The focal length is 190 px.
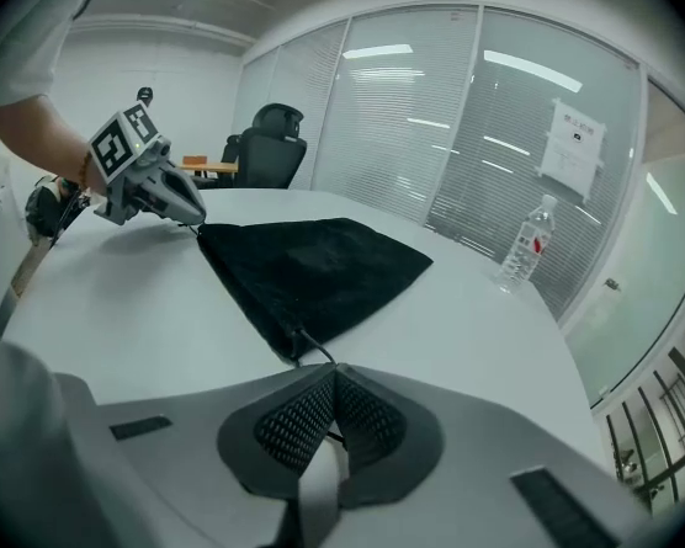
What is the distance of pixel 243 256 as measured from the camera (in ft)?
0.67

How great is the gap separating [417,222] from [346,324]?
121.0cm

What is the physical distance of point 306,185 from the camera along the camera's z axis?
170.6 cm

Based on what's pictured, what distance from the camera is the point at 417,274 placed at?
295 mm

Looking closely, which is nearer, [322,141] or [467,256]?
[467,256]

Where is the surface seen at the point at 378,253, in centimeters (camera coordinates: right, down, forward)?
(6.3, -3.6, 32.0)

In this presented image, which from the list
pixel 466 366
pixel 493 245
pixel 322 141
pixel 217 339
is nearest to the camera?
pixel 217 339

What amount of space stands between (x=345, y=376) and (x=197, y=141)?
12.715 ft

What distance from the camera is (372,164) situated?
4.121ft

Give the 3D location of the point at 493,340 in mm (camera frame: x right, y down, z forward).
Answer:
(193, 84, 194)

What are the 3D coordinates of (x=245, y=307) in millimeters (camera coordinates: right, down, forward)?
(-86, 29, 153)

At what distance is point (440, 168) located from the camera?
99.5cm

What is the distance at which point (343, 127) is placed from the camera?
4.255 feet

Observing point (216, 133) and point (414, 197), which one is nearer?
point (414, 197)

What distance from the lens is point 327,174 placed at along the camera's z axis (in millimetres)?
1524

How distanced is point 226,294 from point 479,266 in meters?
0.58

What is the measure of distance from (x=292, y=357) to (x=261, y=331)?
0.111 feet

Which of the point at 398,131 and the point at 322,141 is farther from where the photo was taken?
the point at 322,141

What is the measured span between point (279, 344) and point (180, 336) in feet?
0.26

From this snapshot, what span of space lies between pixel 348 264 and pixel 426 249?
28.5 centimetres

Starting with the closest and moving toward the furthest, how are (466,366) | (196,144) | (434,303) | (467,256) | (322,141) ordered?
(466,366) → (434,303) → (467,256) → (322,141) → (196,144)

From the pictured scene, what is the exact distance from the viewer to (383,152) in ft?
3.87

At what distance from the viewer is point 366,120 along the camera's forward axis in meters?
1.17
